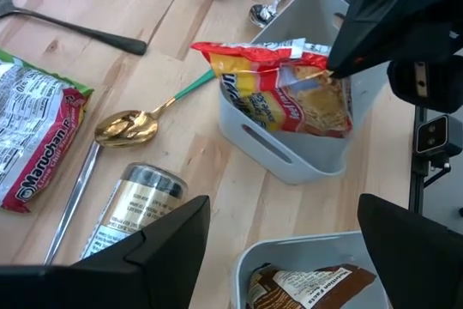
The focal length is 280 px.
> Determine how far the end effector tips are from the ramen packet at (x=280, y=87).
Something like 11.0 centimetres.
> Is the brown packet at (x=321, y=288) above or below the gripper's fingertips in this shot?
The brown packet at (x=321, y=288) appears below the gripper's fingertips in the shot.
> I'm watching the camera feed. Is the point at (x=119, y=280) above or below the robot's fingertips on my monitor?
In the photo, the point at (x=119, y=280) is below the robot's fingertips.
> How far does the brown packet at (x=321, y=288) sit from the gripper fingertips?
Looks like 10.6 centimetres.
